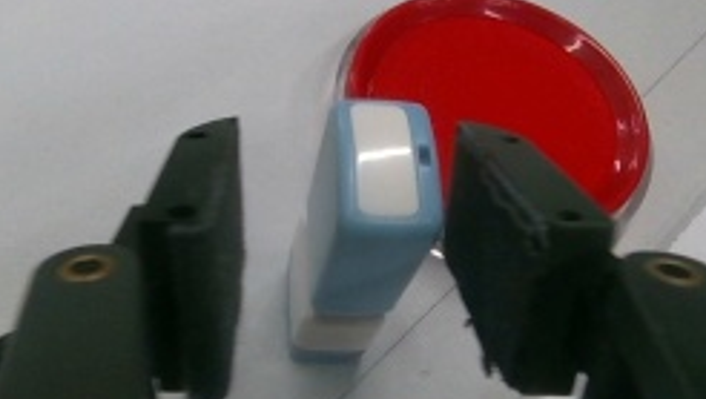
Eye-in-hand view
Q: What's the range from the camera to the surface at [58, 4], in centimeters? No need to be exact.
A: 16
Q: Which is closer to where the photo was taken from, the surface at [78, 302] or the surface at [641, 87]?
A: surface at [78, 302]
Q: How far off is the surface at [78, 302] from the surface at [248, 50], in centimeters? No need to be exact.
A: 12
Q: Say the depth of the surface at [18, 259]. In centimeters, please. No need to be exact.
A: 13
